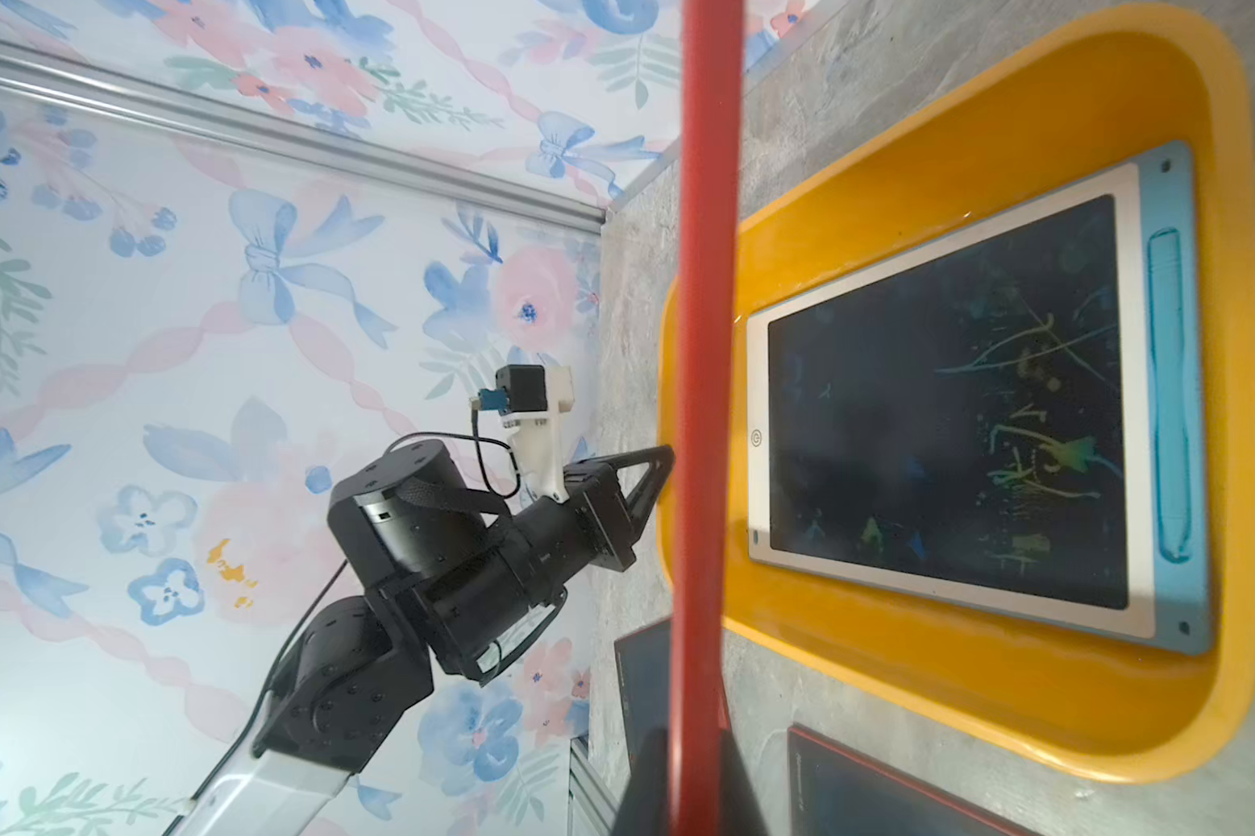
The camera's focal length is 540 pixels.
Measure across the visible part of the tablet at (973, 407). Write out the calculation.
Actual span: about 28.9 cm
Edges: (748, 417), (1200, 397)
Span in the image = sqrt((1200 - 748)^2 + (417 - 397)^2) = 452 px
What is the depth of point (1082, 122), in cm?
22.8
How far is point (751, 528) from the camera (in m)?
0.46
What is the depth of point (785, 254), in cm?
38.1
